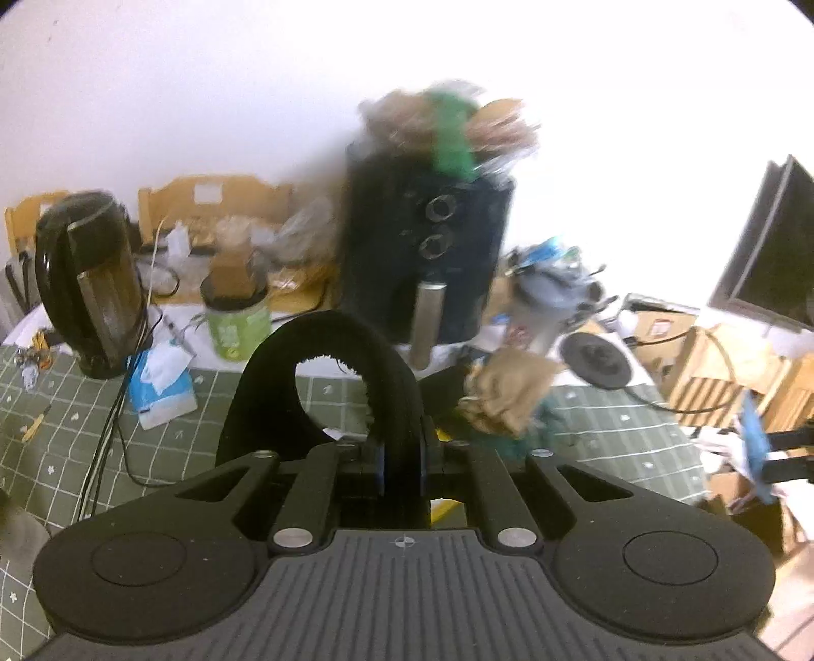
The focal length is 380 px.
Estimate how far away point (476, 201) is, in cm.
44.0
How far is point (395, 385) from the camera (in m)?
0.12
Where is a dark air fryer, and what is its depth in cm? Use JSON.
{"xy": [416, 226], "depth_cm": 44.8}
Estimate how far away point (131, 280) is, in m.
0.45
